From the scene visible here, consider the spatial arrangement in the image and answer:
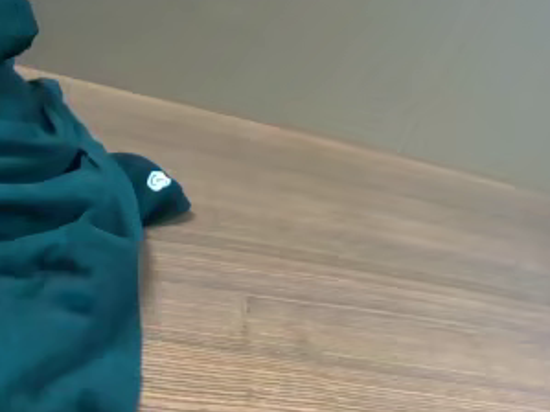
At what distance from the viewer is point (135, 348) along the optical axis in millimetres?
316

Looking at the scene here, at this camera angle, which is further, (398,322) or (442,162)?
(442,162)

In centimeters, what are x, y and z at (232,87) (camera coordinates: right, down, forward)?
(-4.3, -12.2, 61.3)

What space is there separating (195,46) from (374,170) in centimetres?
21.9

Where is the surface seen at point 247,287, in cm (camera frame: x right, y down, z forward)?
(-1.8, 5.4, 39.8)

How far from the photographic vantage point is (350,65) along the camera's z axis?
60.9 cm

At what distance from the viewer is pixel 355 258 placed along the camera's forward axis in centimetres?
46.9

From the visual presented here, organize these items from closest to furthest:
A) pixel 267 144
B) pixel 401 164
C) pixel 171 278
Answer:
1. pixel 171 278
2. pixel 267 144
3. pixel 401 164

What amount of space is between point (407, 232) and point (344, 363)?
0.193 metres

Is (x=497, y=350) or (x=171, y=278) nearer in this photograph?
(x=171, y=278)

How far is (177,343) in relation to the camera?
0.339 metres

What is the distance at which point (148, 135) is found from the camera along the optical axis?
533mm

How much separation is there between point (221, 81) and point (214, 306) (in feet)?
0.995

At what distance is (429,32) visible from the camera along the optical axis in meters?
0.594

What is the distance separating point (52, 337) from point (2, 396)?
39 mm

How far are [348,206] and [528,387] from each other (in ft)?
0.686

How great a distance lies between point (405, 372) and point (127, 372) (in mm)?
173

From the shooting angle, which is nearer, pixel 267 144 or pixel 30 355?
pixel 30 355

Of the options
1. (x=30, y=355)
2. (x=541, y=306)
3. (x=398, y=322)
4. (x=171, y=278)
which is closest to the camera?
(x=30, y=355)

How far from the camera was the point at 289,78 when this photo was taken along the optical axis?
0.612 metres

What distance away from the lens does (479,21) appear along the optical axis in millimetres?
591

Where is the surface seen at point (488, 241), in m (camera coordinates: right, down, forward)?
(0.200, 0.033, 0.558)

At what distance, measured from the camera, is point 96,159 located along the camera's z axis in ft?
1.253
